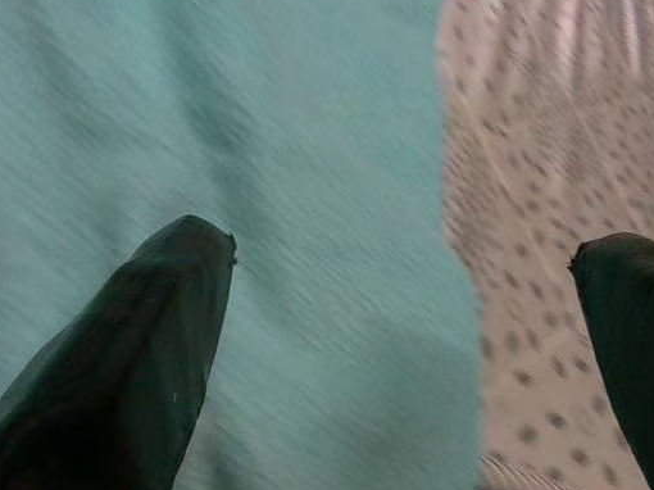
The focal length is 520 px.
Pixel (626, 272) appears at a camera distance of 3.2 in.
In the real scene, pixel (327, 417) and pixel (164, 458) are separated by 2.3 in, point to point.
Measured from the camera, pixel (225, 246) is 3.8 in away.
